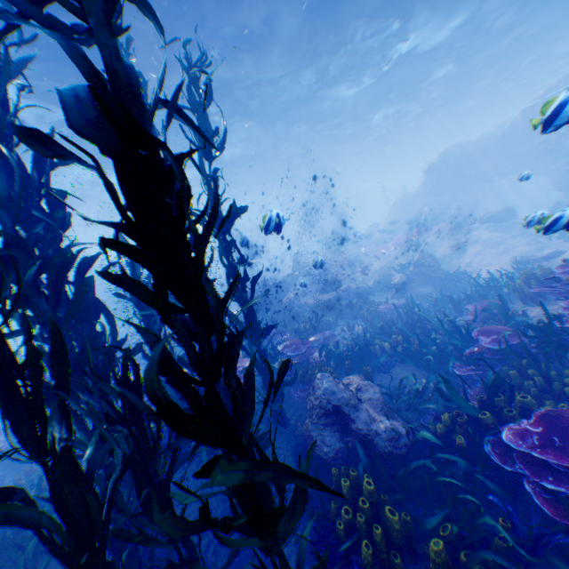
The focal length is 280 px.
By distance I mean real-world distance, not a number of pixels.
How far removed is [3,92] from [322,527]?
676 centimetres

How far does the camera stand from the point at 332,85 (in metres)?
17.1

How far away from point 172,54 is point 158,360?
1437 centimetres

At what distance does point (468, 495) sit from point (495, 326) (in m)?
4.12

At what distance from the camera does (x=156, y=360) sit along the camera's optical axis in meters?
1.54

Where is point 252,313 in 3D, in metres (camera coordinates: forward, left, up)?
(5.26, 0.58, -0.53)

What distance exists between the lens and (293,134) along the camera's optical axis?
75.0 feet

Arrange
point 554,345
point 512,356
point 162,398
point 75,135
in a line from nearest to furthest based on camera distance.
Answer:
point 162,398 < point 554,345 < point 512,356 < point 75,135

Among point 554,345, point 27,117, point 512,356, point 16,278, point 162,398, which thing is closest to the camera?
point 162,398

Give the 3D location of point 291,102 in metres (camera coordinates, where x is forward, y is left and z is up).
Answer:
(17.78, -0.42, 11.36)

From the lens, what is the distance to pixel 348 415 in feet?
15.8

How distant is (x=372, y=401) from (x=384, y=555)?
8.18ft

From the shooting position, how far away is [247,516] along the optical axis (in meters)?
1.43

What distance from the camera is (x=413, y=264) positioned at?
1468cm

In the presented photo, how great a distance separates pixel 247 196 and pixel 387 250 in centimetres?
2309

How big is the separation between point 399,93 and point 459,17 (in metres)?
6.75

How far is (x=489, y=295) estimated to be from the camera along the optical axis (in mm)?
9711

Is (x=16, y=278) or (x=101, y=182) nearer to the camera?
(x=16, y=278)

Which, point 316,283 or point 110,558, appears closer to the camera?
point 110,558

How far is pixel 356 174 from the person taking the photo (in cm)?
4591

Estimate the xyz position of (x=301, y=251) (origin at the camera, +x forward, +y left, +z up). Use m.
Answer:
(29.44, -1.79, 3.45)

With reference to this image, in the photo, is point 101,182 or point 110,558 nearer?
point 110,558

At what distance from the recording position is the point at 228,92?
14.9 metres
